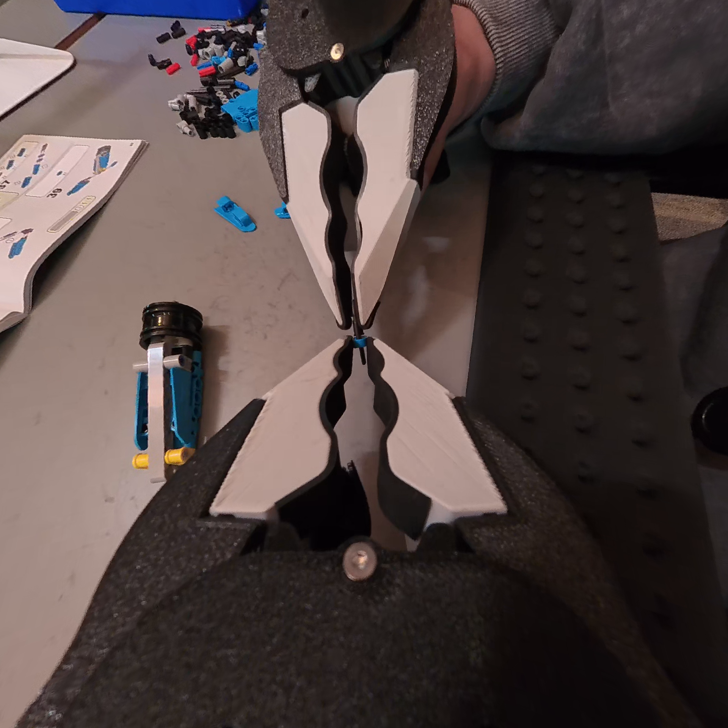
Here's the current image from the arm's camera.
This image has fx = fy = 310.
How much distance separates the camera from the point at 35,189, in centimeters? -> 25.4 centimeters, roughly.
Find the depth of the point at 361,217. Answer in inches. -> The camera is 5.2 inches from the point at 361,217.
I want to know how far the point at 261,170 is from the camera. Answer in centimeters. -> Looks like 25.5 centimeters.
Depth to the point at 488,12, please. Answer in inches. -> 6.7 inches or so.
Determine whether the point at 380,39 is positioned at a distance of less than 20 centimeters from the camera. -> Yes.
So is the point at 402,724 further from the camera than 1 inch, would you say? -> Yes.
